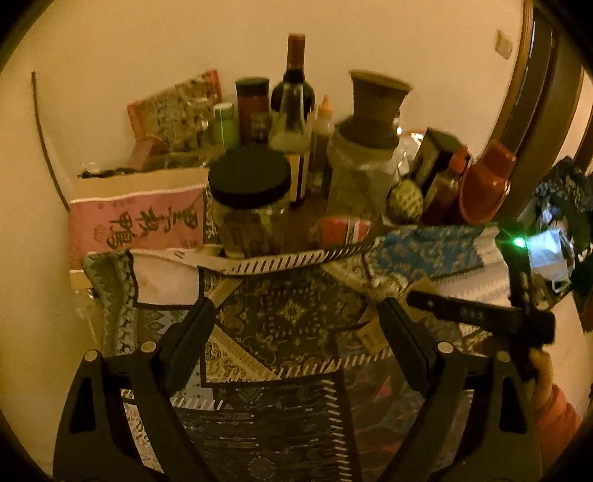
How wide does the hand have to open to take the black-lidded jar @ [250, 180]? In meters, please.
It measures about 0.078 m.
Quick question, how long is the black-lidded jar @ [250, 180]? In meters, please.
About 0.128 m.
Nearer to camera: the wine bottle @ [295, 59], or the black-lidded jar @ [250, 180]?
The black-lidded jar is nearer the lens.
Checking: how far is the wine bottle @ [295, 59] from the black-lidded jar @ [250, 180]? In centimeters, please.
Estimated: 21.8 cm.
